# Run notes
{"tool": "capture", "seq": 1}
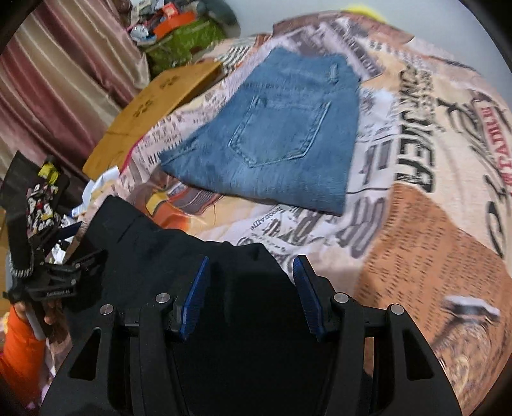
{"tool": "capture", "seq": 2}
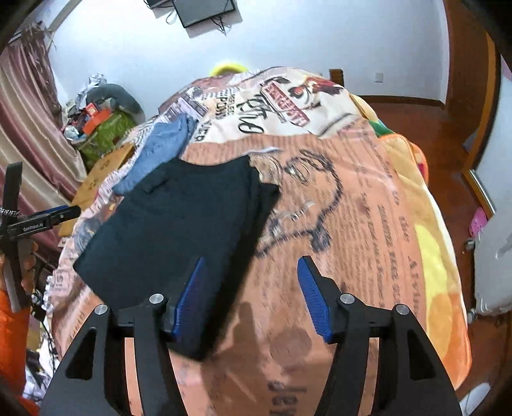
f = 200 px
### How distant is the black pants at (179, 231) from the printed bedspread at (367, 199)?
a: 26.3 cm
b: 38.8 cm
a

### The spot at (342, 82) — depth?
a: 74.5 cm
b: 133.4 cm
a

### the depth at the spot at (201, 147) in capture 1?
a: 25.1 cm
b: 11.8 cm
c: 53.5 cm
a

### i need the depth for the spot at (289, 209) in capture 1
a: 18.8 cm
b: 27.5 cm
a

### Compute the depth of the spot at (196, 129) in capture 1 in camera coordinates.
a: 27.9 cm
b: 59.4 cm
a

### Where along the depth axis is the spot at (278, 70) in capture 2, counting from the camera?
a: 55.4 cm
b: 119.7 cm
a

